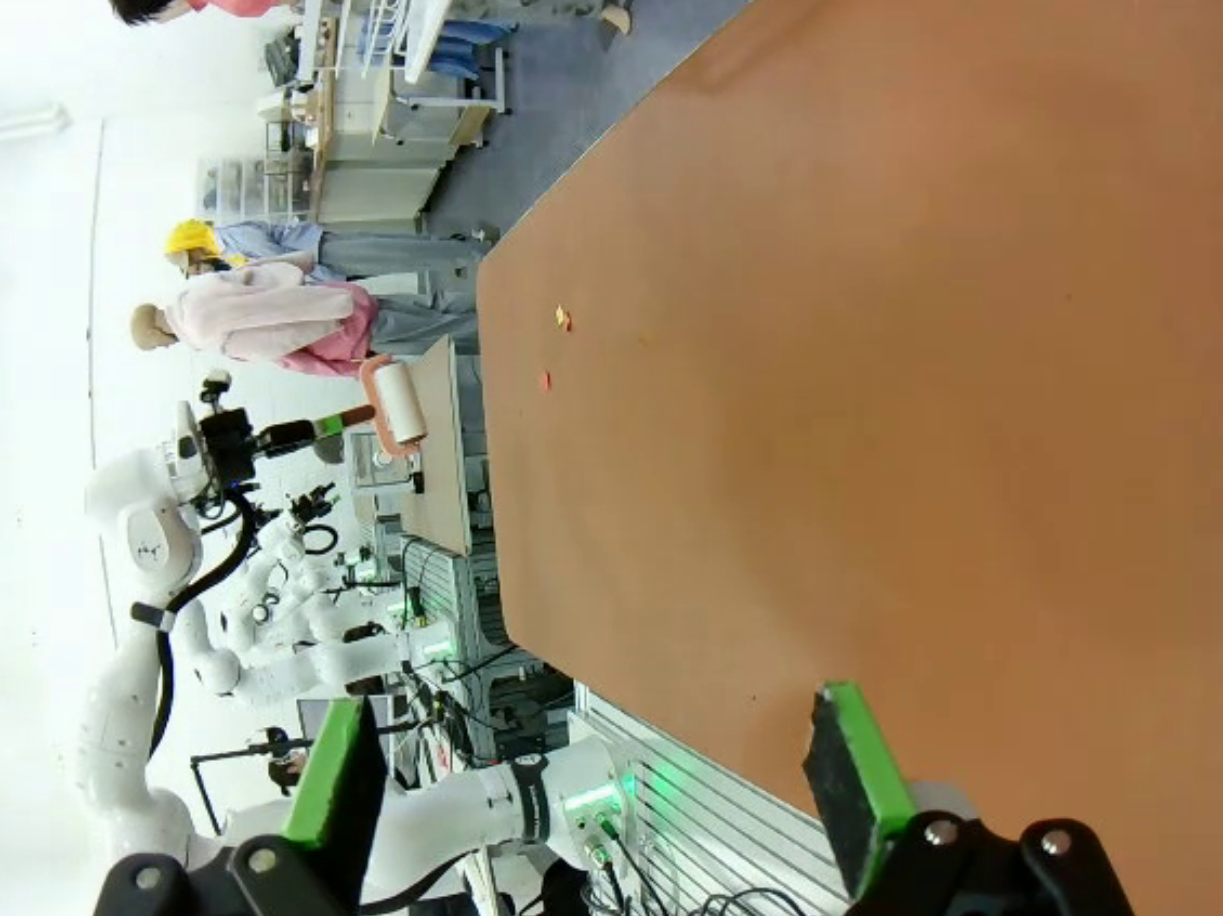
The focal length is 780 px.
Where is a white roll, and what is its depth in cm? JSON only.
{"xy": [395, 386], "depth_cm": 98.2}
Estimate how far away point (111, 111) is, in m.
3.199
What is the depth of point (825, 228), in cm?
46.0
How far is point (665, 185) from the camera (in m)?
0.634
